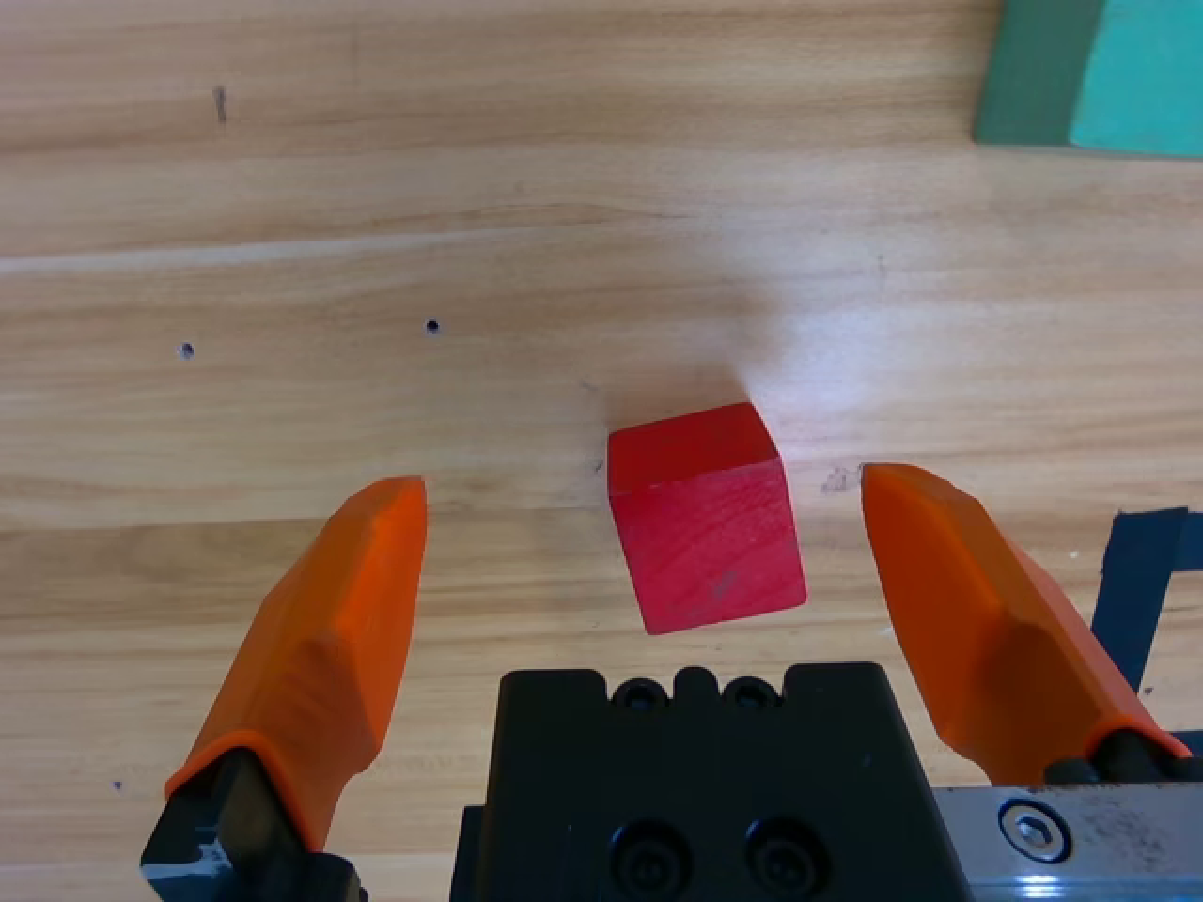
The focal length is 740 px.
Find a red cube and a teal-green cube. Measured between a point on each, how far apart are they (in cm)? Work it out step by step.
Red cube: at (709, 517), depth: about 16.7 cm
Teal-green cube: at (1100, 77), depth: about 13.2 cm
Offset in the image plane: about 10.5 cm
Depth offset = 16.7 - 13.2 = 3.5 cm
Straight-line distance = sqrt(offset in the image plane^2 + depth offset^2) = sqrt(10.5^2 + 3.5^2) = 11.1 cm
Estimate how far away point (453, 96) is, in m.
0.172
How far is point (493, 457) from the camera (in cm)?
20.8
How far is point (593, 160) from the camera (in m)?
0.177
